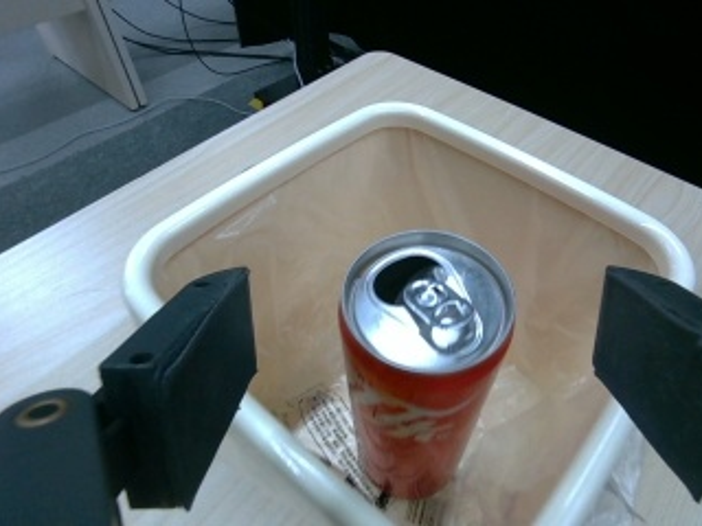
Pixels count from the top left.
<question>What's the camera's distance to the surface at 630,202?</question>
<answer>About 389 mm</answer>
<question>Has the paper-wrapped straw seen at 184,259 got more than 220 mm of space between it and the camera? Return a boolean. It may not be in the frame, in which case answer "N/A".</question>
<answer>N/A</answer>
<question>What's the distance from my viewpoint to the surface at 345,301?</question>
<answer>About 148 mm</answer>
